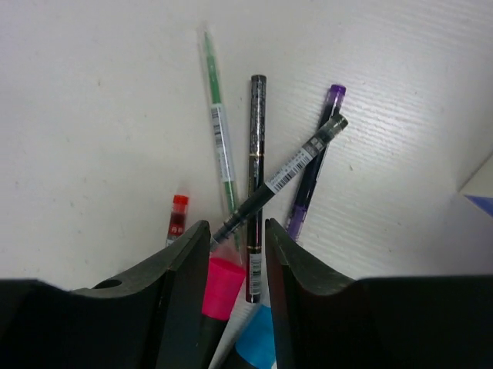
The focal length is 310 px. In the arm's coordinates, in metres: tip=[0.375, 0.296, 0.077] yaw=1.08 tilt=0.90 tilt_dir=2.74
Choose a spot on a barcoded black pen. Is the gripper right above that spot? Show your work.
Barcoded black pen: at (289, 173)
Going straight down, the gripper lands at: (245, 219)
Offset right in the image ≈ 0.026 m
Offset up in the image ≈ 0.028 m
Image right, in the arm's axes = (cos(yaw), sin(yaw)) = (cos(1.08), sin(1.08)) = (0.471, 0.882)
Image up, in the arm's axes = (-sin(yaw), cos(yaw)) = (-0.882, 0.471)
Move = offset right * image right + offset up * image up = 0.026 * (0.471, 0.882) + 0.028 * (-0.882, 0.471) = (-0.012, 0.036) m
New position = tip + move = (0.375, 0.296) + (-0.012, 0.036) = (0.363, 0.332) m
Distance to move = sqrt((-0.012)^2 + 0.036^2) = 0.038 m
Lined up (within 0.02 m)? 0.038 >= 0.02, so no
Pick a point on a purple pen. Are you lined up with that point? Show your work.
Purple pen: at (314, 169)
Going straight down, the gripper lands at: (245, 219)
Offset right in the image ≈ 0.042 m
Offset up in the image ≈ 0.030 m
Image right, in the arm's axes = (cos(yaw), sin(yaw)) = (cos(1.08), sin(1.08)) = (0.471, 0.882)
Image up, in the arm's axes = (-sin(yaw), cos(yaw)) = (-0.882, 0.471)
Move = offset right * image right + offset up * image up = 0.042 * (0.471, 0.882) + 0.030 * (-0.882, 0.471) = (-0.007, 0.051) m
New position = tip + move = (0.375, 0.296) + (-0.007, 0.051) = (0.368, 0.347) m
Distance to move = sqrt((-0.007)^2 + 0.051^2) = 0.051 m
Lined up (within 0.02 m)? 0.051 >= 0.02, so no
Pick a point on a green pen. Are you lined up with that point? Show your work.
Green pen: at (218, 131)
Going straight down, the gripper lands at: (245, 219)
Offset right in the image ≈ -0.017 m
Offset up in the image ≈ 0.055 m
Image right, in the arm's axes = (cos(yaw), sin(yaw)) = (cos(1.08), sin(1.08)) = (0.471, 0.882)
Image up, in the arm's axes = (-sin(yaw), cos(yaw)) = (-0.882, 0.471)
Move = offset right * image right + offset up * image up = -0.017 * (0.471, 0.882) + 0.055 * (-0.882, 0.471) = (-0.057, 0.011) m
New position = tip + move = (0.375, 0.296) + (-0.057, 0.011) = (0.318, 0.307) m
Distance to move = sqrt((-0.057)^2 + 0.011^2) = 0.058 m
Lined up (within 0.02 m)? 0.058 >= 0.02, so no
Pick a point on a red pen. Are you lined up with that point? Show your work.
Red pen: at (178, 219)
Going straight down, the gripper lands at: (245, 219)
Offset right in the image ≈ -0.044 m
Offset up in the image ≈ 0.000 m
Image right, in the arm's axes = (cos(yaw), sin(yaw)) = (cos(1.08), sin(1.08)) = (0.471, 0.882)
Image up, in the arm's axes = (-sin(yaw), cos(yaw)) = (-0.882, 0.471)
Move = offset right * image right + offset up * image up = -0.044 * (0.471, 0.882) + 0.000 * (-0.882, 0.471) = (-0.021, -0.039) m
New position = tip + move = (0.375, 0.296) + (-0.021, -0.039) = (0.354, 0.257) m
Distance to move = sqrt((-0.021)^2 + (-0.039)^2) = 0.044 m
Lined up (within 0.02 m)? 0.044 >= 0.02, so no
